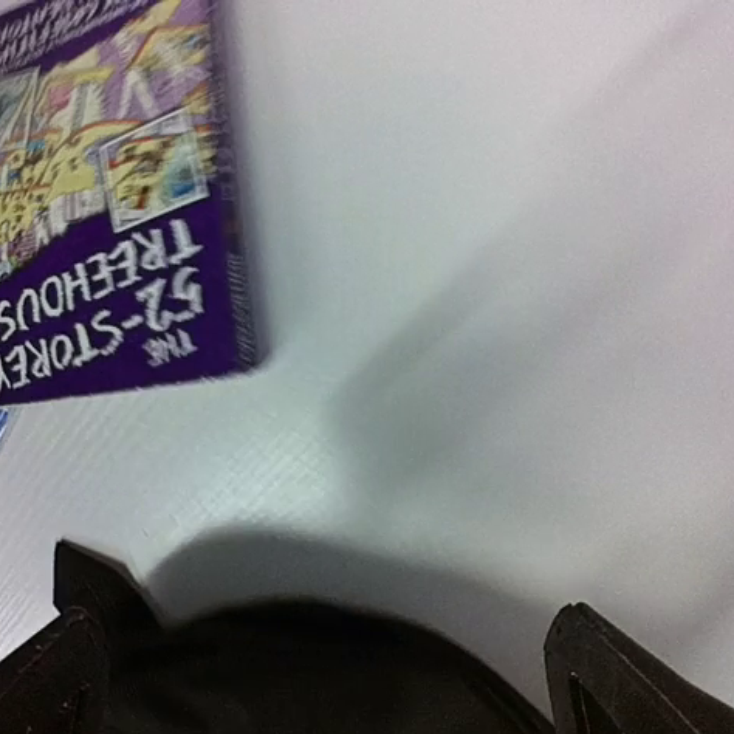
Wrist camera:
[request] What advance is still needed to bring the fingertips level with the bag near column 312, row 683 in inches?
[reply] It's 1.5 in.
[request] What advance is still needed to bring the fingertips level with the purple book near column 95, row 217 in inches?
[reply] It's 5.3 in.
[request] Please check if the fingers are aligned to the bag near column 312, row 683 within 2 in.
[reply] No
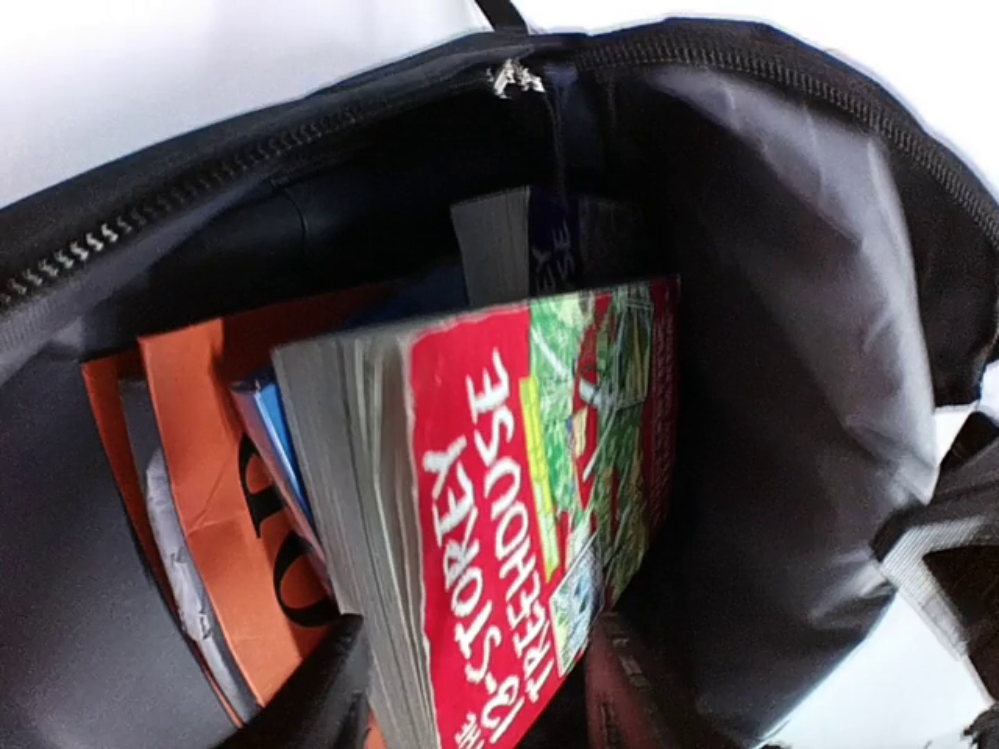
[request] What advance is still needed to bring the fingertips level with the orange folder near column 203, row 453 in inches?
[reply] It's 0.9 in.
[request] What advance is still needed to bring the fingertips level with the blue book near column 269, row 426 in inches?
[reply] It's 0.9 in.
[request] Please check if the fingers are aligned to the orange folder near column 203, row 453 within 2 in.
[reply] No
